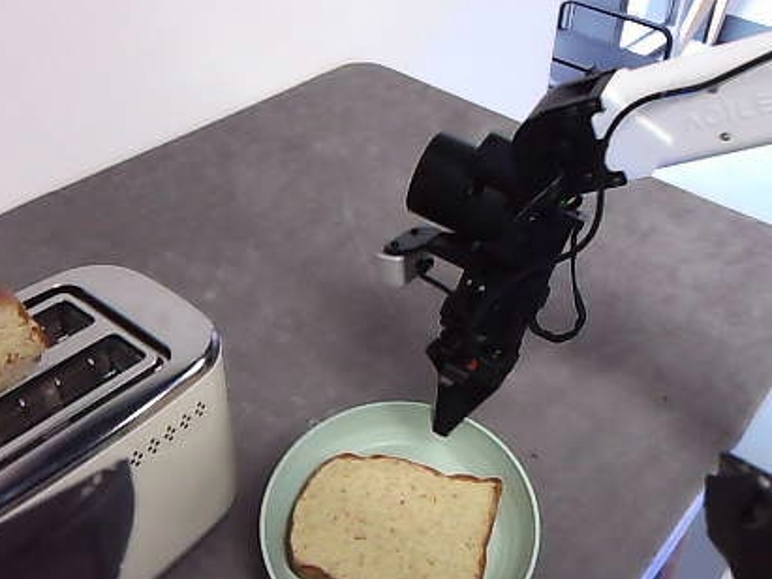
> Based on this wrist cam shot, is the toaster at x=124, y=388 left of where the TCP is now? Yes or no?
yes
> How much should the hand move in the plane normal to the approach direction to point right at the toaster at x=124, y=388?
Go 185 mm left and 155 mm down.
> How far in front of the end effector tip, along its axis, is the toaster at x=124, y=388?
About 361 mm along the axis.
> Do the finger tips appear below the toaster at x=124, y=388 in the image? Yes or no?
Yes.
